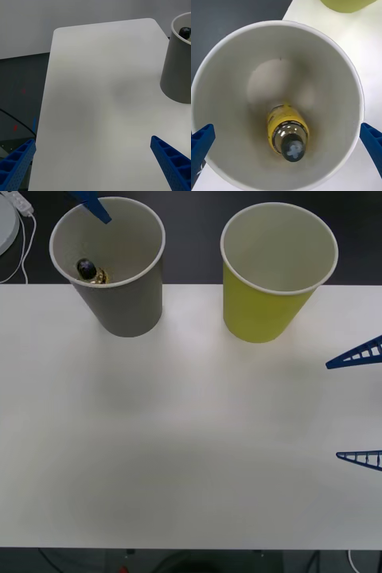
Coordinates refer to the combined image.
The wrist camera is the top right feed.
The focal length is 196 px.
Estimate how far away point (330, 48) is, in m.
0.240
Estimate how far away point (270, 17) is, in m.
0.462
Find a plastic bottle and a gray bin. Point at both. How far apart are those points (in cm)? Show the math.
Plastic bottle: at (289, 140), depth: about 26.0 cm
Gray bin: at (220, 63), depth: about 26.5 cm
Difference in the image plane: about 13.9 cm
Depth difference = 26.5 - 26.0 = 0.5 cm
Total distance = sqrt(difference in the image plane^2 + depth difference^2) = sqrt(13.9^2 + 0.5^2) = 13.9 cm
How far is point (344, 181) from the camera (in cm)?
45.5
